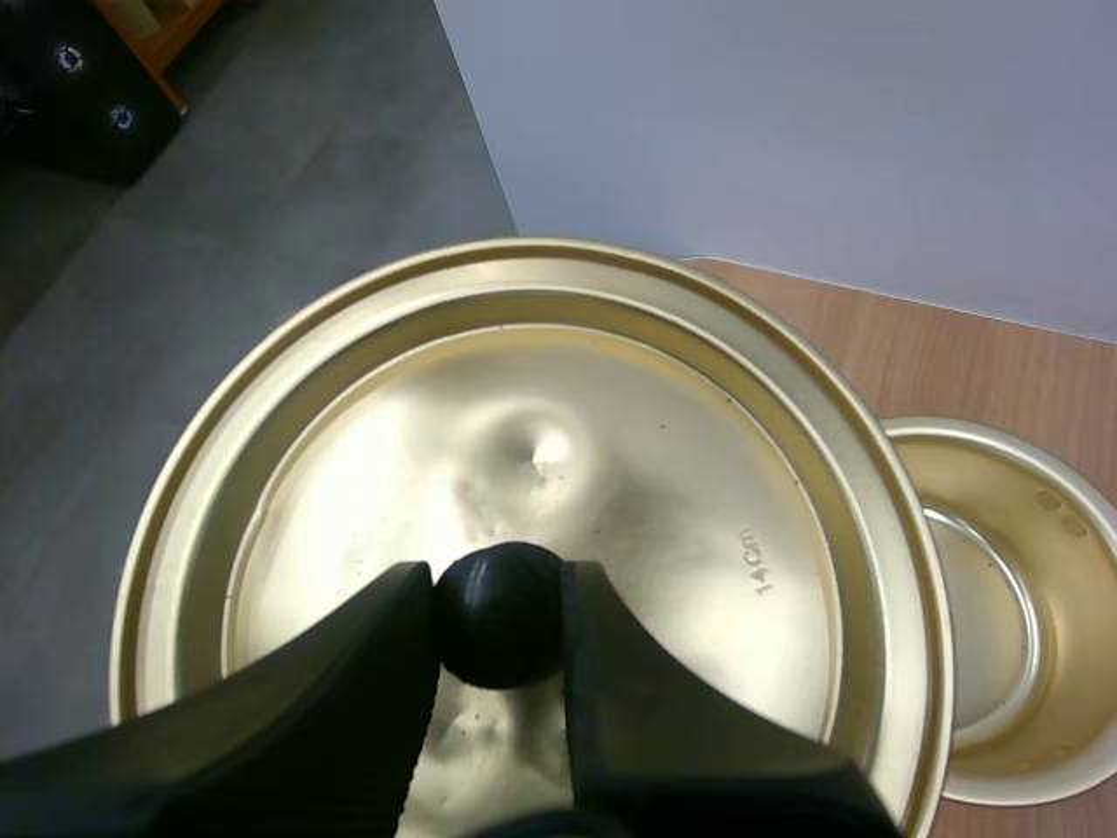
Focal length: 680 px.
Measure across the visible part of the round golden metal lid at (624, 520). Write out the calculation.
Physical size: about 15.2 cm
Opposite edges: (173, 455), (936, 566)
Size in the image = sqrt((936 - 173)^2 + (566 - 455)^2) = 771 px
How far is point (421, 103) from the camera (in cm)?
174.1
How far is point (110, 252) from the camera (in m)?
1.65
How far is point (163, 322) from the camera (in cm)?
151.3
